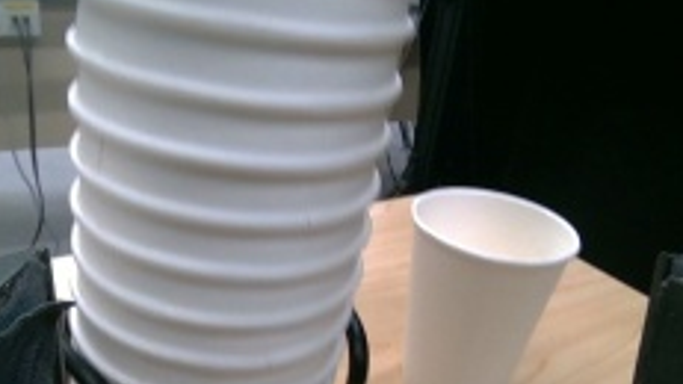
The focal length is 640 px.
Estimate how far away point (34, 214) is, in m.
1.78
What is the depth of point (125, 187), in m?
0.15
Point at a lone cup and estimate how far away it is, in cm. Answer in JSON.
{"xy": [477, 299], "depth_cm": 32.5}
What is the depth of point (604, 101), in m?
1.23
